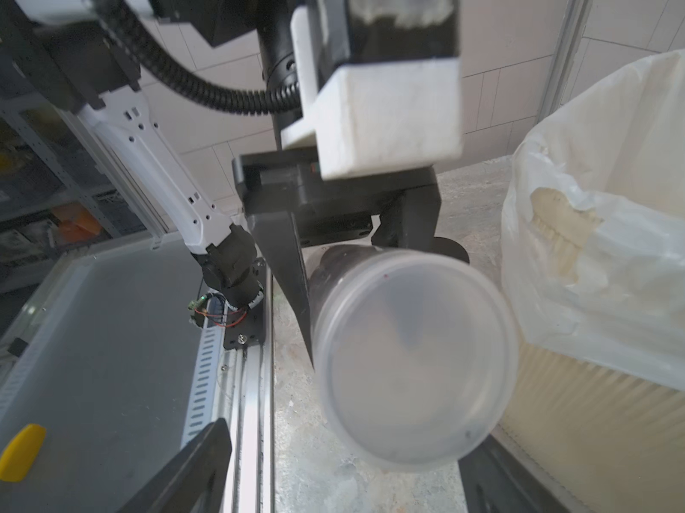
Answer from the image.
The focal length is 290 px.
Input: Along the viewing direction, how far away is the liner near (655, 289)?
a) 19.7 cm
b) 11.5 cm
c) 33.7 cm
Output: b) 11.5 cm
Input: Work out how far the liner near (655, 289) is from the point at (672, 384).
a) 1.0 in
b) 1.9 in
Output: b) 1.9 in
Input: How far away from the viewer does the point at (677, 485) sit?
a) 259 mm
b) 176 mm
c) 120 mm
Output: b) 176 mm
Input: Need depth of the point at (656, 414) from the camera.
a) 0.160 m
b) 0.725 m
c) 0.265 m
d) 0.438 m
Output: a) 0.160 m
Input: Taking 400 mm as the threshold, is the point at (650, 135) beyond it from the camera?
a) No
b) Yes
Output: a) No
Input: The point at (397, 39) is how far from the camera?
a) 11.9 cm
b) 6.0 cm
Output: b) 6.0 cm
